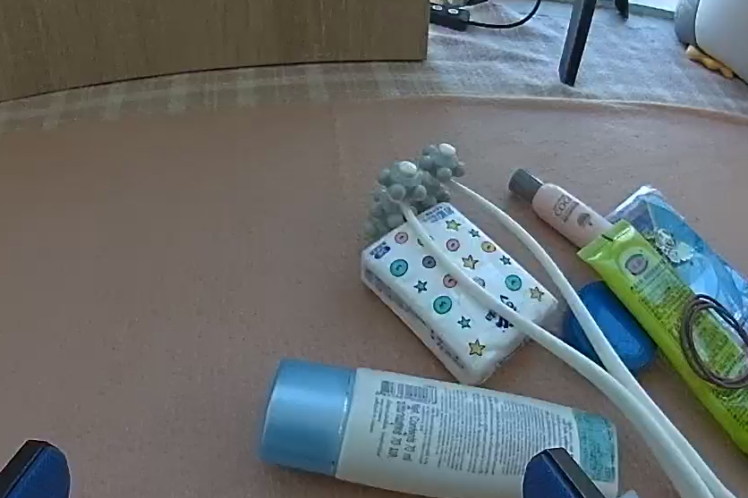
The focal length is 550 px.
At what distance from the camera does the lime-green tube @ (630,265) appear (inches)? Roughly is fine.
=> It's 9 inches away.
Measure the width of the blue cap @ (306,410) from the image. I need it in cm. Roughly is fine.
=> Probably around 3 centimetres.
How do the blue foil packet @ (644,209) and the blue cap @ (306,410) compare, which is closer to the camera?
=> The nearer one is the blue cap.
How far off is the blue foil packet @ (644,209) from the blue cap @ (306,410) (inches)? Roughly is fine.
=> They're about 9 inches apart.
